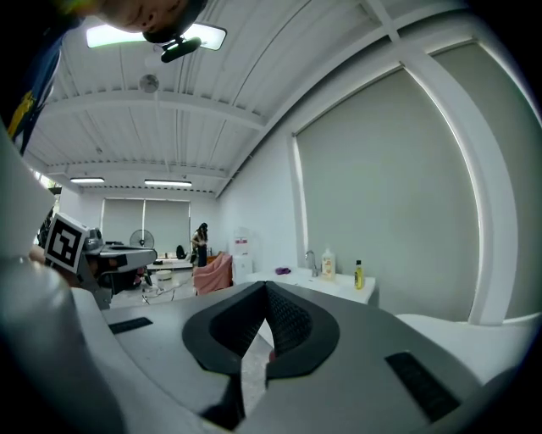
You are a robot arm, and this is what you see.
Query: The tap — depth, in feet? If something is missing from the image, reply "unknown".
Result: Around 4 feet.
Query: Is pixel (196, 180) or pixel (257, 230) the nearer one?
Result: Pixel (257, 230) is closer.
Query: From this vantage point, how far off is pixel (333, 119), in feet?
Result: 4 feet.
